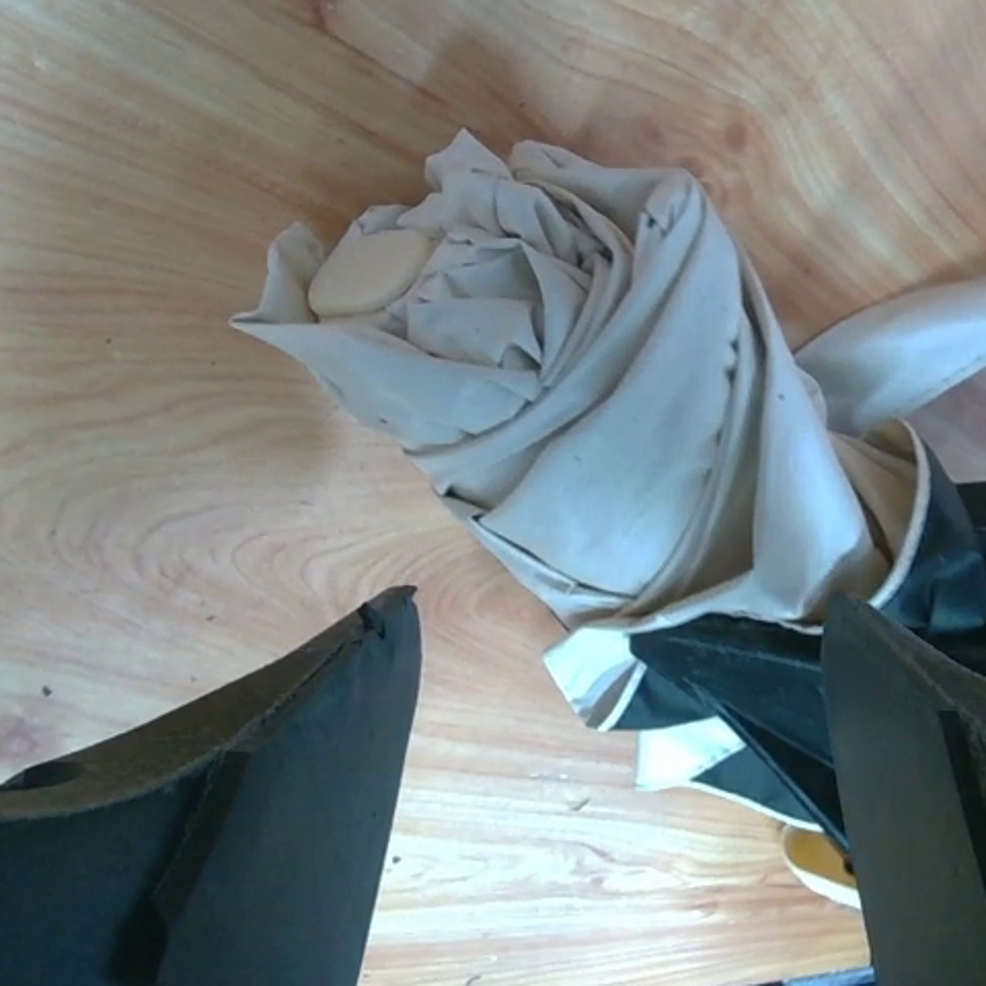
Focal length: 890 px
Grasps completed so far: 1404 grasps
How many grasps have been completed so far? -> So far, 1404 grasps have been completed.
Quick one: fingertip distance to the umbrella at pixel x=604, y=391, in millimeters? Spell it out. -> Thirty-eight millimetres
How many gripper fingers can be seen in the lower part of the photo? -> Two fingers
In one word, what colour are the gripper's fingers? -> Black
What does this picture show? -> A folded umbrella with pale fabric and a dark underside lies on a wood-grain surface, with a gripper's fingers in the foreground.
